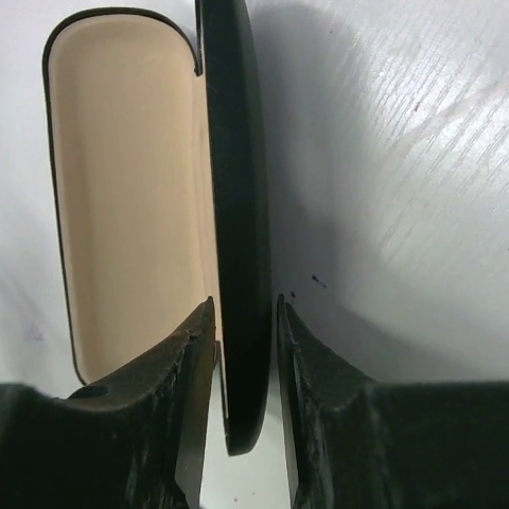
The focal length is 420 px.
Measured along the approach axis, the fingertips are short of the lid located at [159, 167] by 2.2 inches.
To be in line with the lid located at [159, 167], the fingertips should slide 1.4 inches left.
